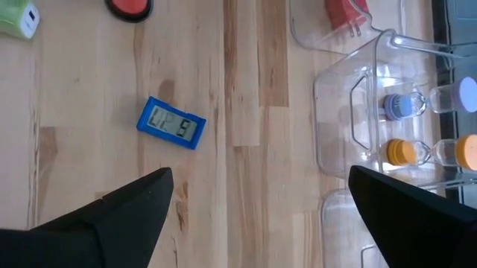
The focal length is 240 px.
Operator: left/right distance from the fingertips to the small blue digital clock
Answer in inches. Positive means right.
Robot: -3.3
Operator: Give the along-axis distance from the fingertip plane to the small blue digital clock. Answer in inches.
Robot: 5.6
